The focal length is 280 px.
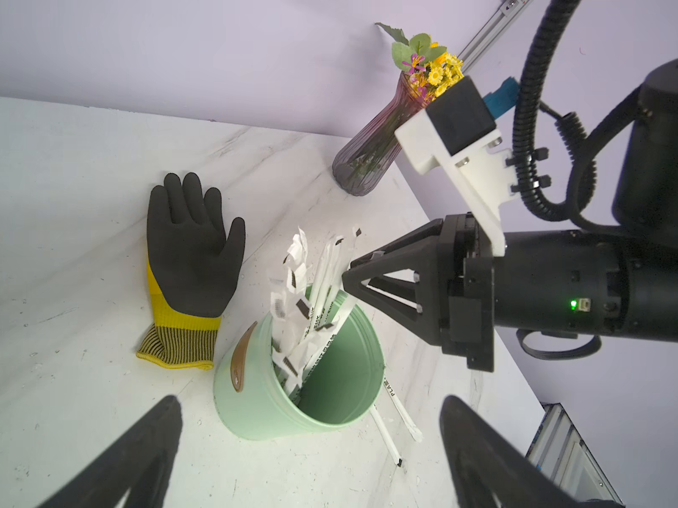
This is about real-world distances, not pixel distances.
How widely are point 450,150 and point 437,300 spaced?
0.083 meters

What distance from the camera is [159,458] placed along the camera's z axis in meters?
0.078

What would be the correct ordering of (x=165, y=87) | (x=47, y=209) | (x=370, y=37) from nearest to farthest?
(x=47, y=209) → (x=165, y=87) → (x=370, y=37)

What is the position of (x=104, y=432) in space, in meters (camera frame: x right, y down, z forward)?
(-0.206, 0.147, 0.235)

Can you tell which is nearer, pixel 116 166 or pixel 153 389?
pixel 153 389

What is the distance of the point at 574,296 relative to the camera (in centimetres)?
15.9

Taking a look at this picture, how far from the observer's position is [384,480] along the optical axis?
36.8 cm

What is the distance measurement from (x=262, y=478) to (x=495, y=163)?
0.335 meters

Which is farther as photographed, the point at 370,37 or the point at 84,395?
the point at 370,37

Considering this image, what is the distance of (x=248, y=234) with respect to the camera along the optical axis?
1.360 feet

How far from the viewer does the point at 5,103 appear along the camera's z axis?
0.297 m

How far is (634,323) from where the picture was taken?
0.153 m

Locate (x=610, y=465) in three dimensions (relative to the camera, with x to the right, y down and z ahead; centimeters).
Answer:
(55.7, 40.9, 64.6)

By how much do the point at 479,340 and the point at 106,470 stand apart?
6.45 inches

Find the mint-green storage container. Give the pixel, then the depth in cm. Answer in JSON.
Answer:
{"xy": [258, 395], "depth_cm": 20.9}

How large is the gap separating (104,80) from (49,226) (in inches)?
8.52

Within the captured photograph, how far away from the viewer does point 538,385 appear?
704 mm

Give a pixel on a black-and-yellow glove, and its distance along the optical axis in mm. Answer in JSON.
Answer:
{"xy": [191, 251], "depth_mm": 335}

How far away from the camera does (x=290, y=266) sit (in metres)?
0.161
